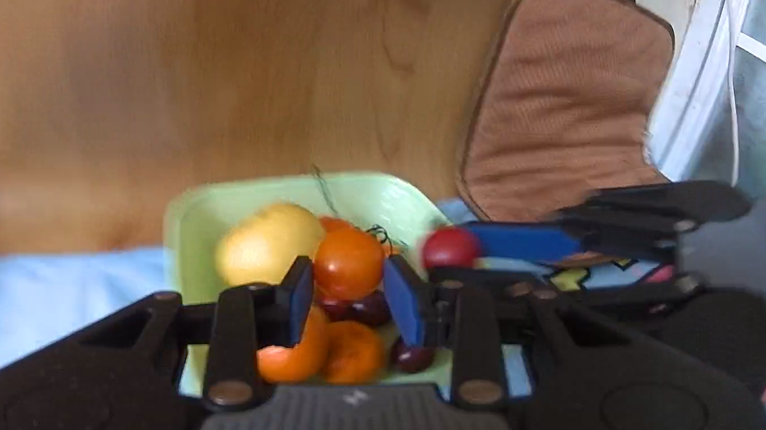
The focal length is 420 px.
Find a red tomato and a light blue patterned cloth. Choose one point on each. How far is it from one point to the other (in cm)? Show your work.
Red tomato: pixel (450, 248), depth ~ 18.3 cm
Light blue patterned cloth: pixel (32, 288), depth ~ 21.9 cm
Gap across the image ~ 26.8 cm
Depth gap = 21.9 - 18.3 = 3.6 cm
Total distance = sqrt(gap across the image**2 + depth gap**2) = sqrt(26.8**2 + 3.6**2) = 27.0 cm
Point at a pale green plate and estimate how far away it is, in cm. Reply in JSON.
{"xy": [197, 220], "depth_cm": 25.6}
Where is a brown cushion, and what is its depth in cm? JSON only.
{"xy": [565, 95], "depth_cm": 41.3}
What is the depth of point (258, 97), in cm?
30.7
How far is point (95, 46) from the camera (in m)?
0.229
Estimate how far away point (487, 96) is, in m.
0.382
